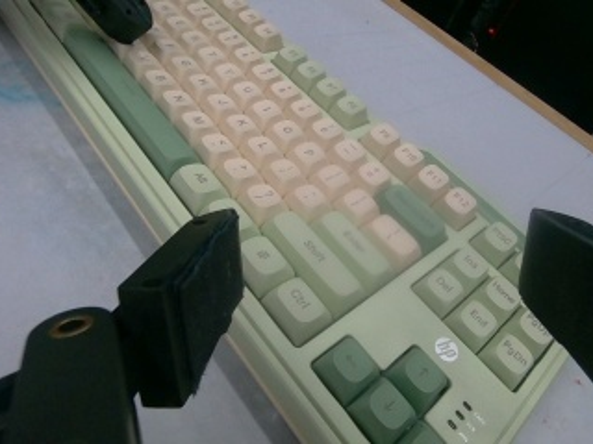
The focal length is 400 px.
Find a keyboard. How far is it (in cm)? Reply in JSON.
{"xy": [395, 346], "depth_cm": 15.5}
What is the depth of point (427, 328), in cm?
16.4
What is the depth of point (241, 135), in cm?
20.0
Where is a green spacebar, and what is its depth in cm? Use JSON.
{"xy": [164, 143], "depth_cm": 18.2}
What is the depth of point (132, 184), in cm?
17.7
